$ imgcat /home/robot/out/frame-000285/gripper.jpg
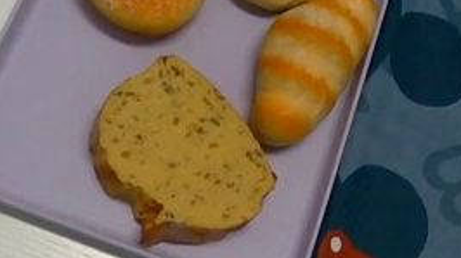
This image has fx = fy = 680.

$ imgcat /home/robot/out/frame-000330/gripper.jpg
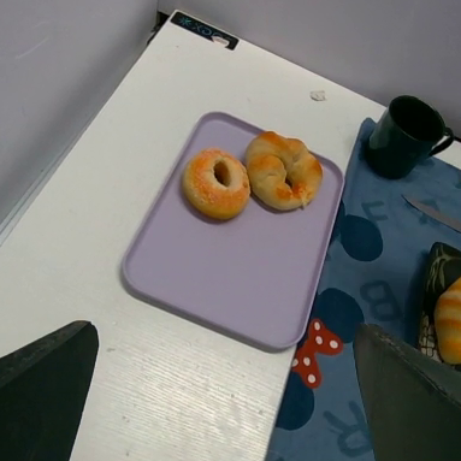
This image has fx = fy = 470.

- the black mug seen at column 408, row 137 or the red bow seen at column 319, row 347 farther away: black mug
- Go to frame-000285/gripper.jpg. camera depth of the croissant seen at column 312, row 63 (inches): 16.4
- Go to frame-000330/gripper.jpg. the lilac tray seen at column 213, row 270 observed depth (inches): 21.9
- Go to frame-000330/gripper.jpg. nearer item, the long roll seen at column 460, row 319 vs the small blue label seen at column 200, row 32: long roll
